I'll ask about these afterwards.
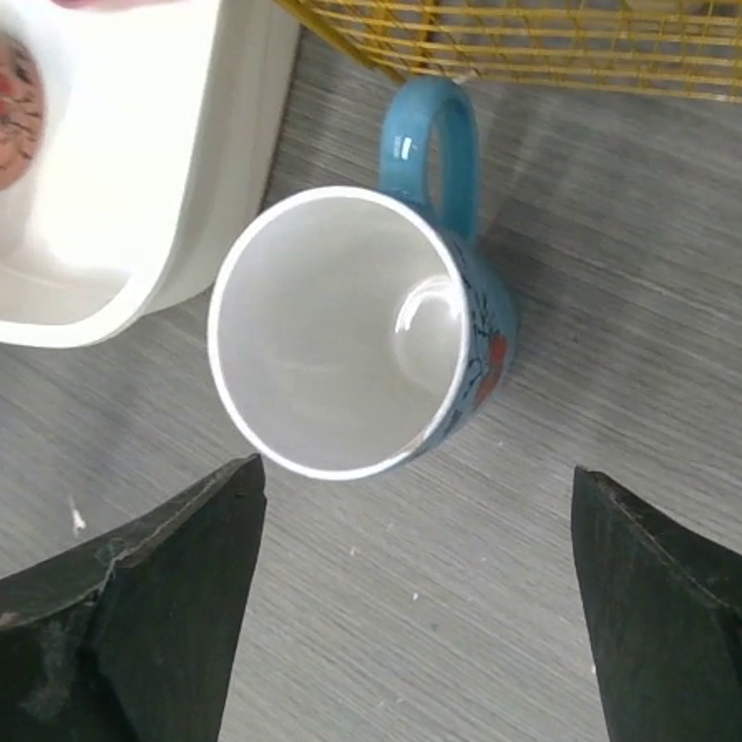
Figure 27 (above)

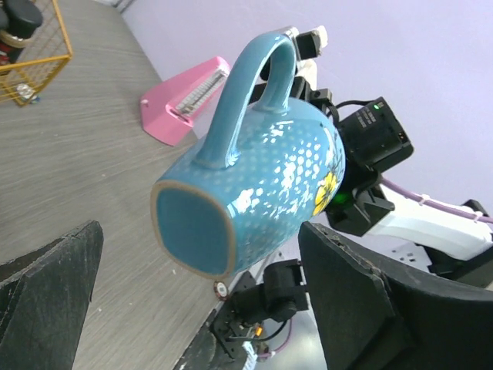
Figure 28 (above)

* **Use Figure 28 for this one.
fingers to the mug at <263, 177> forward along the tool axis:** 0.015 metres
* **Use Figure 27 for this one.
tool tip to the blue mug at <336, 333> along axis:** 0.093 metres
